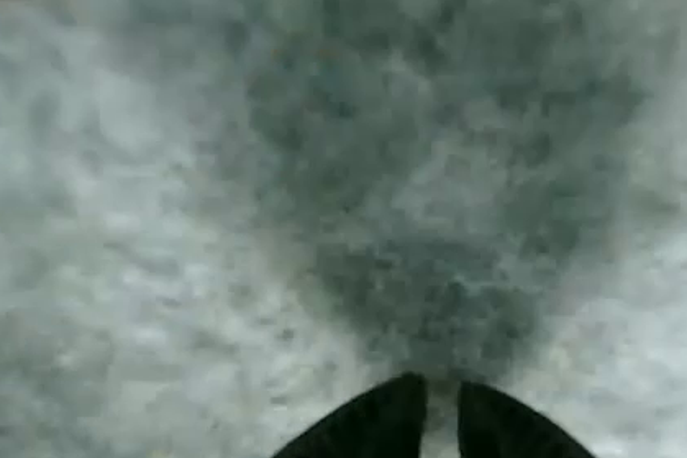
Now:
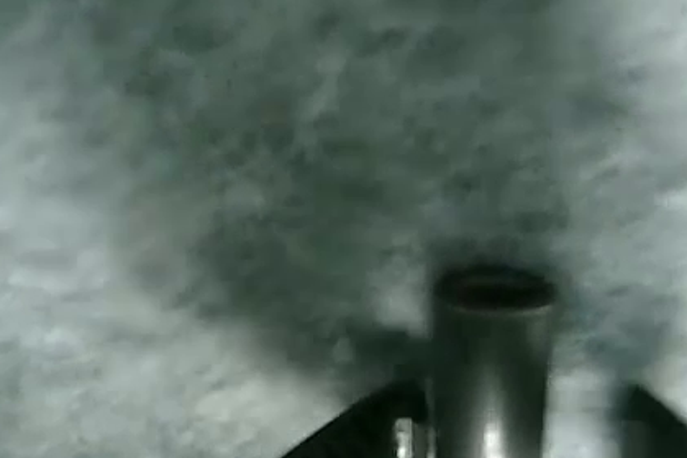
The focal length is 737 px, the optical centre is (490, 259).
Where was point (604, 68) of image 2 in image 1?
[671, 175]
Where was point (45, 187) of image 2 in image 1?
[165, 207]
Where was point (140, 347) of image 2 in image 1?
[223, 352]
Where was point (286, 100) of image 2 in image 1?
[391, 164]
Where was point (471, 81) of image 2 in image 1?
[555, 170]
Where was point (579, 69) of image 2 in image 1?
[650, 174]
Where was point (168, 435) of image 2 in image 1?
[233, 430]
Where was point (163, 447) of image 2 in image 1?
[227, 439]
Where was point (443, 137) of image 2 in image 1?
[522, 212]
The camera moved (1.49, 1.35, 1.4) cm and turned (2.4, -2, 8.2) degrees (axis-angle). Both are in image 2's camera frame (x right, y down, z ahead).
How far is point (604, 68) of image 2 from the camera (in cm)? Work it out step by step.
Match in image 1: (671, 175)
Lens distortion: small
Corrected for the turn = (671, 175) rotated by (-2.4, 2, -8.2) degrees = (686, 179)
Shift in y = 179 − 68 = 111 px
Pixels from centre = 179 − 259 = -80 px
Depth = (focal length × move down − pixels from centre × move ahead) / shift = (737 × 1.35 − (-80) × 1.4) / 111 = (994.95 − (-112)) / 111 = 1106.95 / 111 = 10.0 cm
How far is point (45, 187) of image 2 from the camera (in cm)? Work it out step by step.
Match in image 1: (165, 207)
Lens distortion: small
Corrected for the turn = (165, 207) rotated by (-2.4, 2, -8.2) degrees = (194, 283)
Shift in x = 194 − 45 = 149 px
Pixels from centre = 194 − 490 = -296 px
Depth = (focal length × move right − pixels from centre × move ahead) / shift = (737 × 1.49 − (-296) × 1.4) / 149 = (1098.13 − (-414.4)) / 149 = 1512.53 / 149 = 10.2 cm
